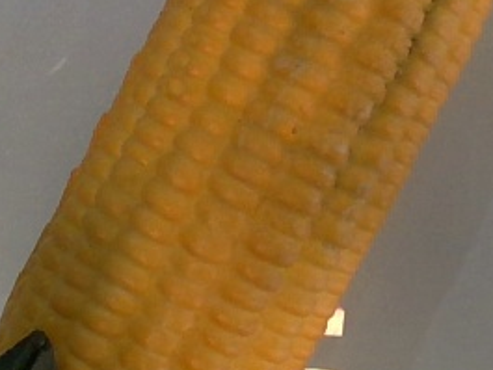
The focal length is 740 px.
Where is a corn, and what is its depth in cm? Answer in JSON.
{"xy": [233, 188], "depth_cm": 9.9}
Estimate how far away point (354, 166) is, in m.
0.103
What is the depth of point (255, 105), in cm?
9.9
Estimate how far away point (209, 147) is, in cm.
10.0
